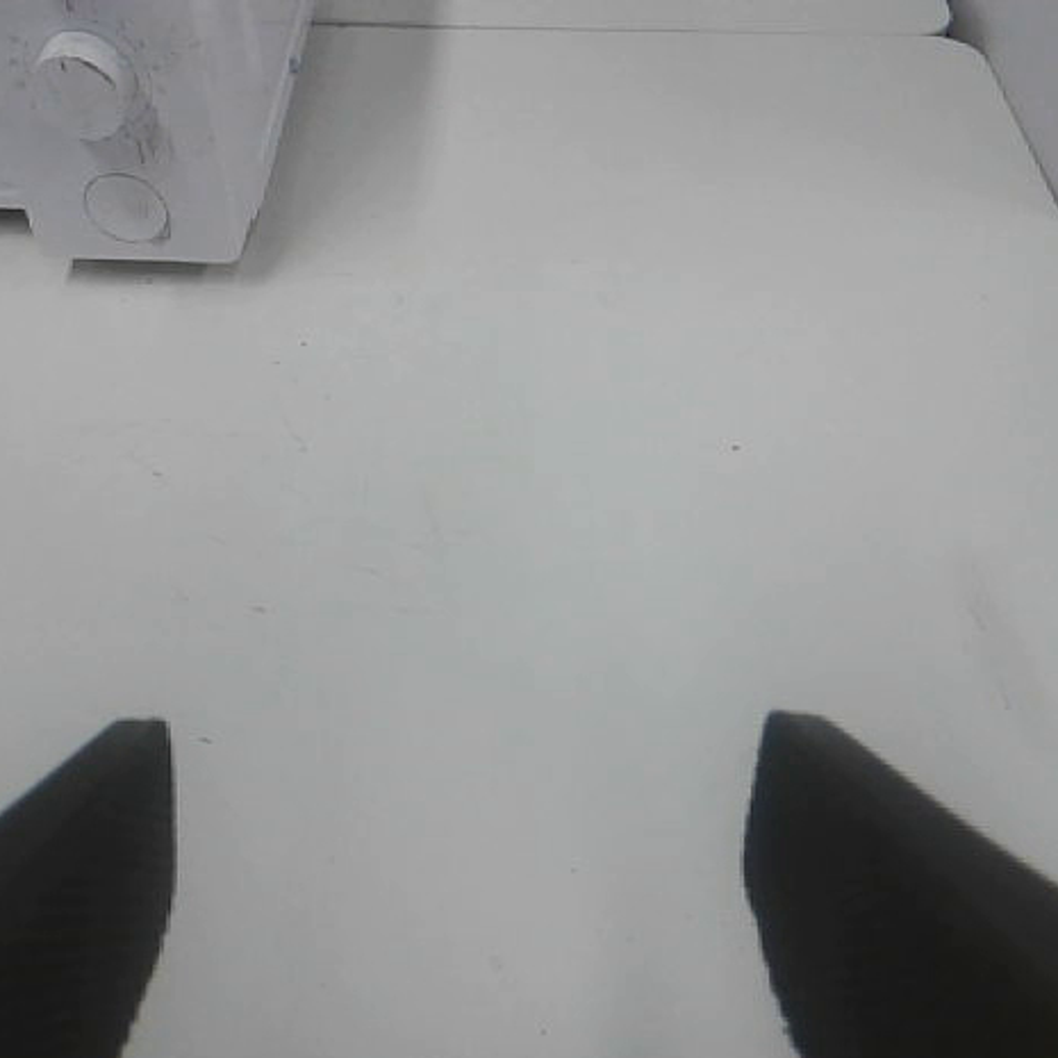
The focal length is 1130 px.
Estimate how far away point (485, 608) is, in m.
0.42
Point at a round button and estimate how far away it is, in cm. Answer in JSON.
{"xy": [85, 85], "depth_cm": 43.6}
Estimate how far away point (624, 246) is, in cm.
55.7
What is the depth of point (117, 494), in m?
0.46
